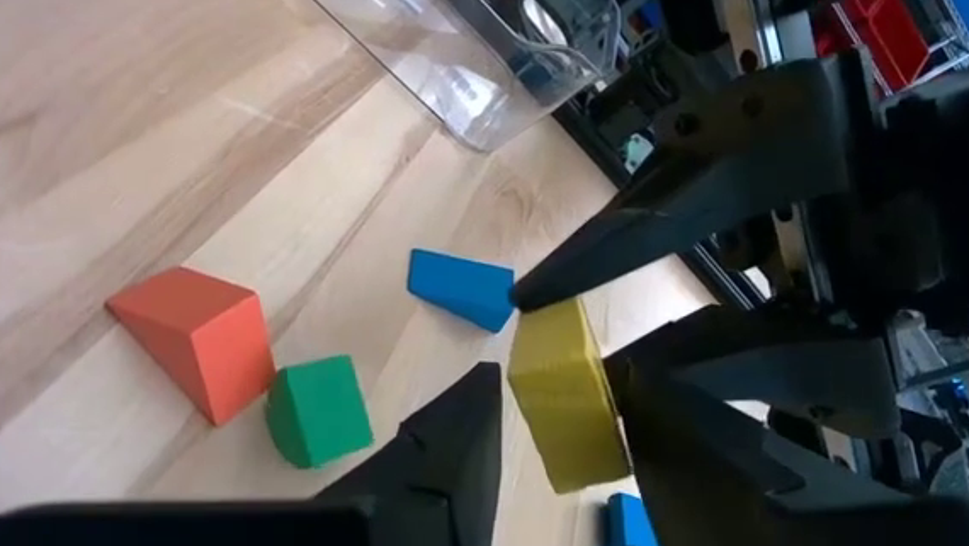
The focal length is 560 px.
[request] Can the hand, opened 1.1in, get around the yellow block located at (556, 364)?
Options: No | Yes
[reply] Yes
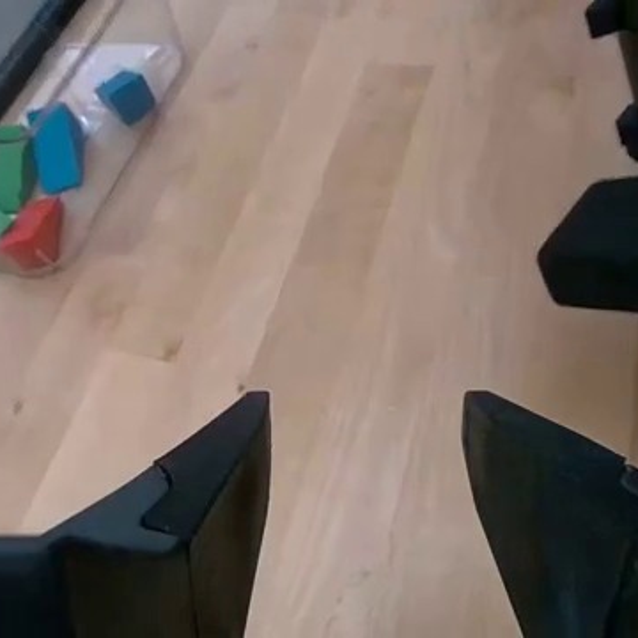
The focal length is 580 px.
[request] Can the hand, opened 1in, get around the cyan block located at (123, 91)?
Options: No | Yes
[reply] No
